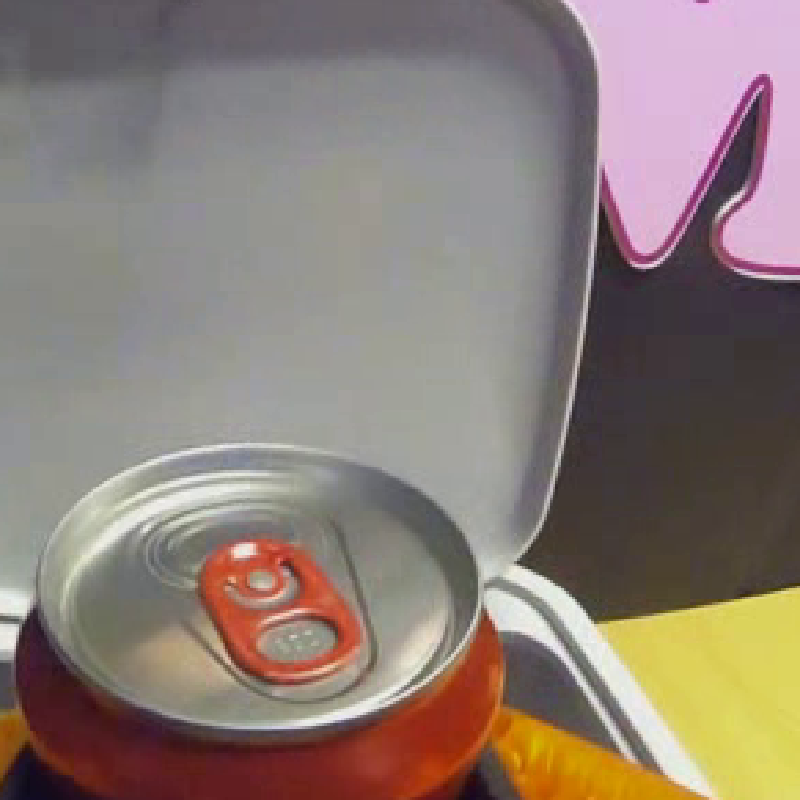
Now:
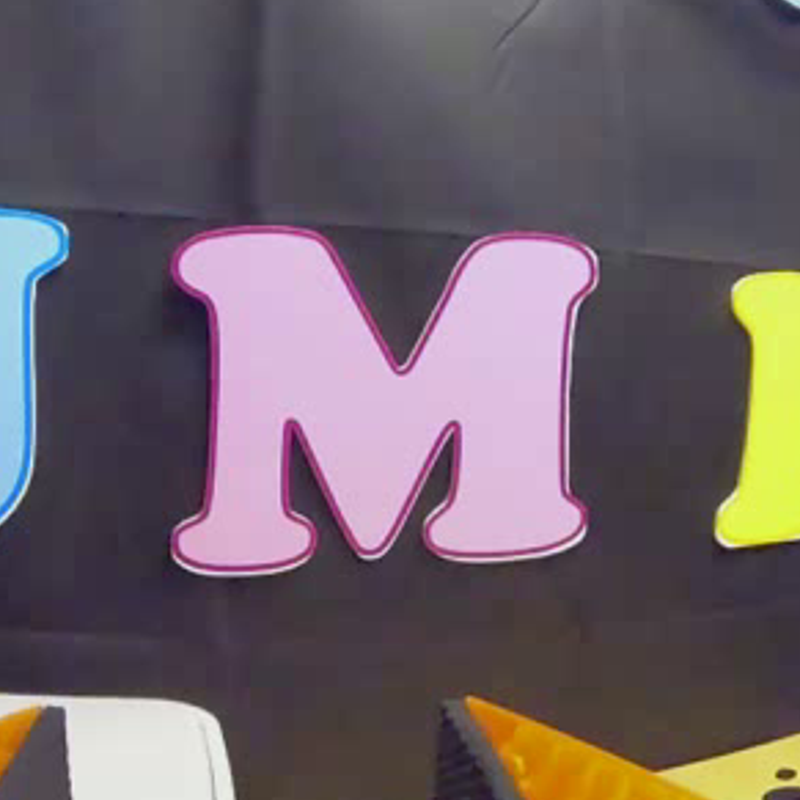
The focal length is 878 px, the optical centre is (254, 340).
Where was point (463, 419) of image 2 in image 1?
[773, 75]
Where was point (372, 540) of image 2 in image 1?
[649, 240]
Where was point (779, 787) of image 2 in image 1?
out of view
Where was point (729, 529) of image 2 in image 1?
out of view
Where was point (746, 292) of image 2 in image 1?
out of view
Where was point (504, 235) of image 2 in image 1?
out of view
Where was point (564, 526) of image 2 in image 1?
out of view
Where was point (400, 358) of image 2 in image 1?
out of view
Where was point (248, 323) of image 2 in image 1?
out of view
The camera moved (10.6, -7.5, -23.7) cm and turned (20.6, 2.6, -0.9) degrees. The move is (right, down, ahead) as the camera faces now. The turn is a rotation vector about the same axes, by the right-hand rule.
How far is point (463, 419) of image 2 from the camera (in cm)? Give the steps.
Match in image 1: (773, 75)
Lens distortion: too large to triangulate
Depth by eye: about 71.1 cm
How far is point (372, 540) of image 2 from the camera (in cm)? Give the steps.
Match in image 1: (649, 240)
Lens distortion: too large to triangulate
Depth by eye: about 70.3 cm
